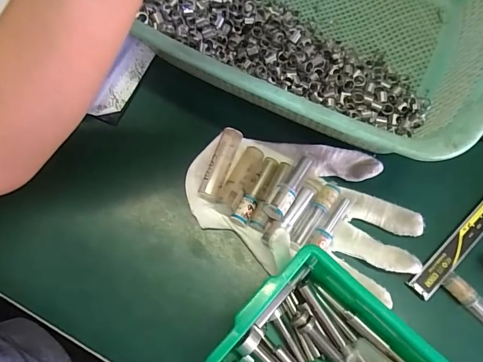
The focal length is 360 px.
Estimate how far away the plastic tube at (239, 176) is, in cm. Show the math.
Edges: (258, 148), (219, 211)
Actual span ≈ 5.7 cm
Apparent span = sqrt((258 - 219)^2 + (211 - 148)^2) = 74 px
Distance from the camera = focal length * actual span / apparent span = 360 * 5.7 / 74 = 27.7 cm
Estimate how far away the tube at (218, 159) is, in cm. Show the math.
Edges: (234, 128), (205, 198)
Actual span ≈ 5.9 cm
Apparent span = sqrt((234 - 205)^2 + (198 - 128)^2) = 76 px
Distance from the camera = focal length * actual span / apparent span = 360 * 5.9 / 76 = 27.9 cm
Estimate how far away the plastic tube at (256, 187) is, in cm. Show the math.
Edges: (273, 158), (237, 223)
Actual span ≈ 5.7 cm
Apparent span = sqrt((273 - 237)^2 + (223 - 158)^2) = 74 px
Distance from the camera = focal length * actual span / apparent span = 360 * 5.7 / 74 = 27.7 cm
